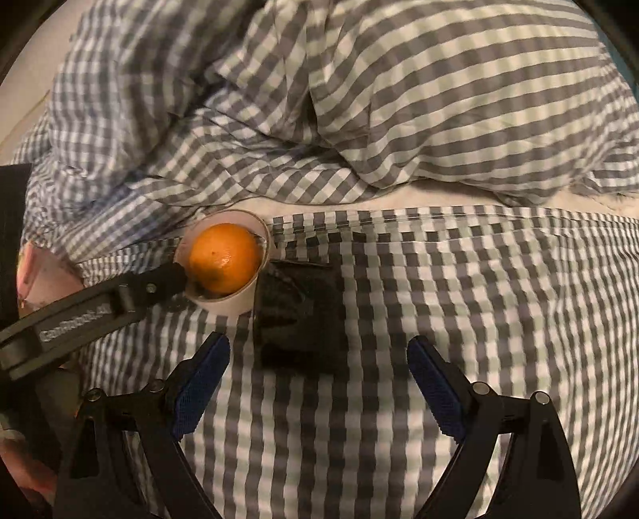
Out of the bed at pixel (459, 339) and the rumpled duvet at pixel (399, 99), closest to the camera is the rumpled duvet.
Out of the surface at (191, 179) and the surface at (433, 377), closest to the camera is the surface at (433, 377).
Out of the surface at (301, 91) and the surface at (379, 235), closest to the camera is the surface at (301, 91).
